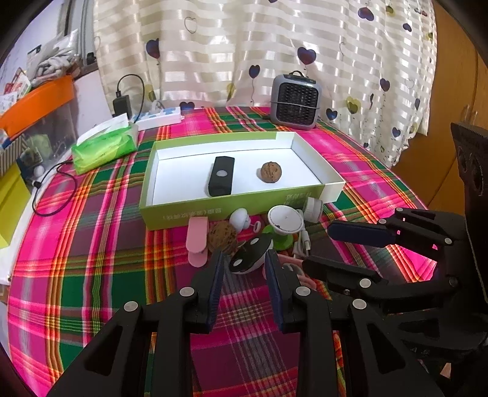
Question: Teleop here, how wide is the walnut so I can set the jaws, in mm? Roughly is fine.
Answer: 28 mm

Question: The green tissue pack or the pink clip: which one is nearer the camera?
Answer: the pink clip

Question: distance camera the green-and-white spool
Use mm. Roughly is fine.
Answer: 169 mm

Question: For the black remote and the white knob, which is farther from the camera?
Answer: the black remote

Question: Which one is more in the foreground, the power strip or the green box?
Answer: the green box

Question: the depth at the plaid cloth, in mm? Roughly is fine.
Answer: 162 mm

